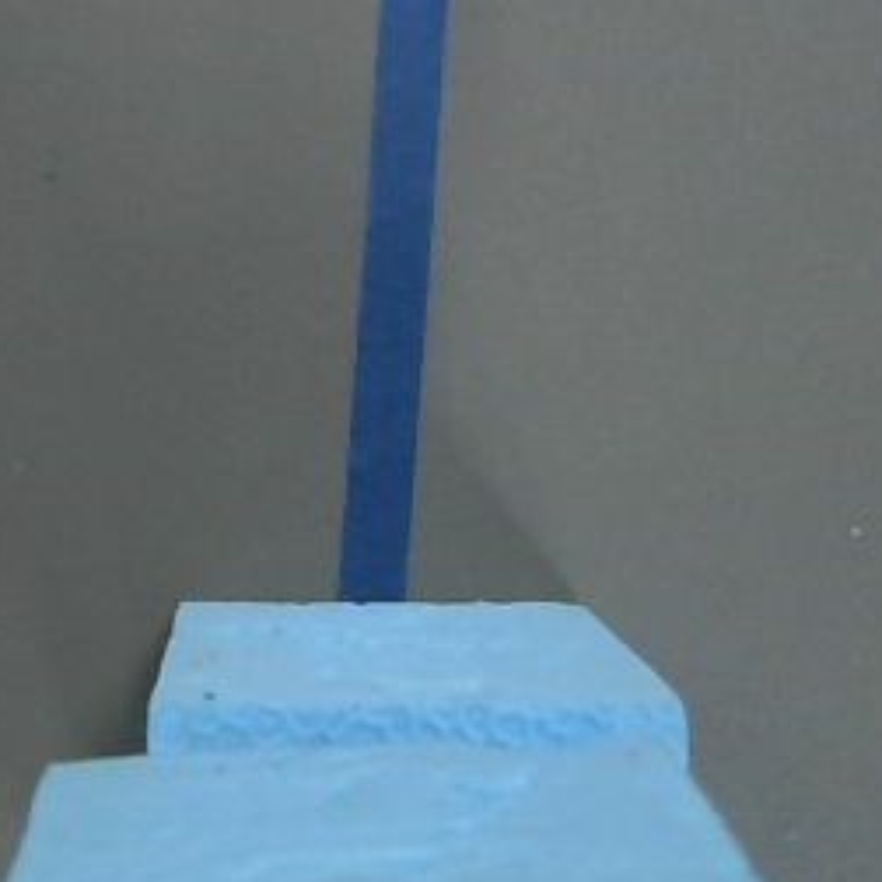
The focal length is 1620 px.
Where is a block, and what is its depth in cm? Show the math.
Position in the image: (495, 677)
Edge pixels: (159, 676), (663, 683)
Size in pixels = √((663 - 159)² + (683 - 676)²) = 504 px
Physical size ≈ 5.8 cm
Depth = focal length · physical size / size in pixels = 1620 · 5.8 / 504 = 18.6 cm
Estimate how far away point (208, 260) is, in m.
0.24
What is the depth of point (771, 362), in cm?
23.6
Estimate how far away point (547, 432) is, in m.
0.24
